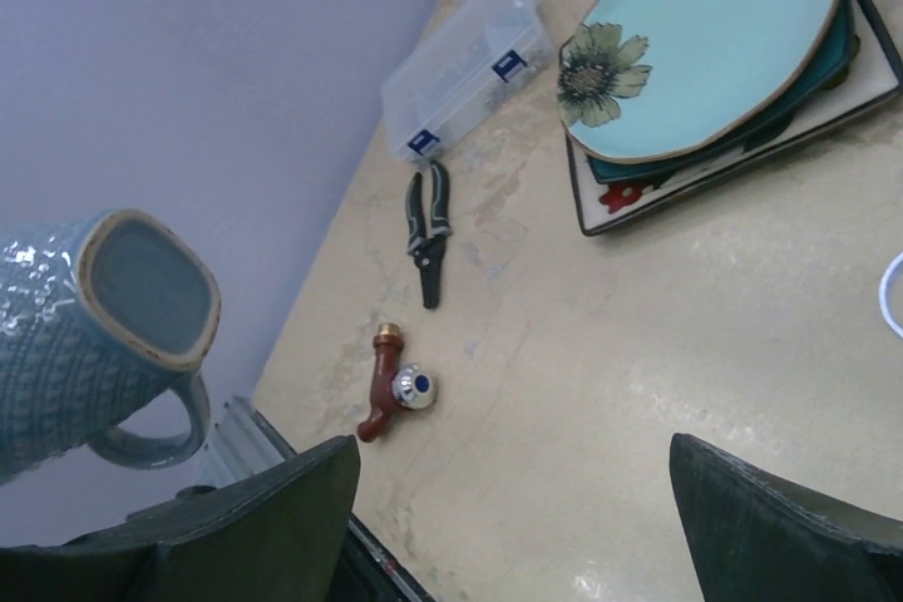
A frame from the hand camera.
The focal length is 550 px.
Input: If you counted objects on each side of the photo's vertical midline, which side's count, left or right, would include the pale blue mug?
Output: Left
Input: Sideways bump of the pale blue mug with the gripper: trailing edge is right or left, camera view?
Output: Right
